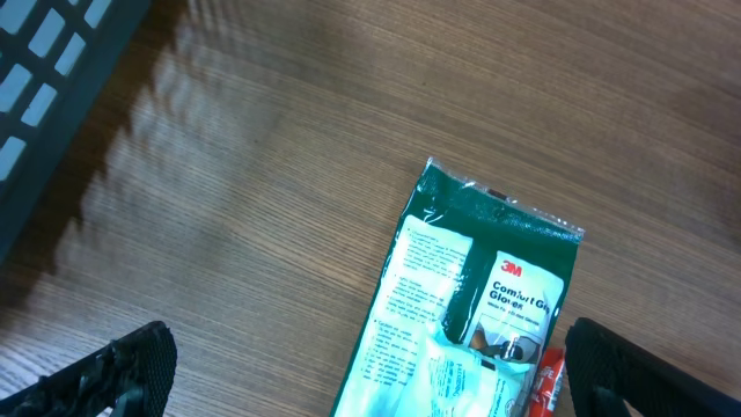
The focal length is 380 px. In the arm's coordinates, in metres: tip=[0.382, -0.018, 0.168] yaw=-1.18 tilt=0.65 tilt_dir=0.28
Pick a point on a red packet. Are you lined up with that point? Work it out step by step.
Red packet: pixel (547, 388)
Going straight down, the gripper lands at: (347, 303)
Error right in the picture ~ 0.132 m
Error up in the picture ~ -0.053 m
Picture right, in the arm's axes = (cos(yaw), sin(yaw)) = (cos(-1.18), sin(-1.18)) = (0.381, -0.925)
Picture up, in the arm's axes = (-sin(yaw), cos(yaw)) = (0.925, 0.381)
Move = error right * picture right + error up * picture up = 0.132 * (0.381, -0.925) + (-0.053) * (0.925, 0.381) = (0.001, -0.142) m
Goal = tip + move = (0.382, -0.018) + (0.001, -0.142) = (0.383, -0.160) m
Distance to move = sqrt(0.001**2 + (-0.142)**2) = 0.142 m
Lined up (within 0.02 m)? 0.142 >= 0.02, so no
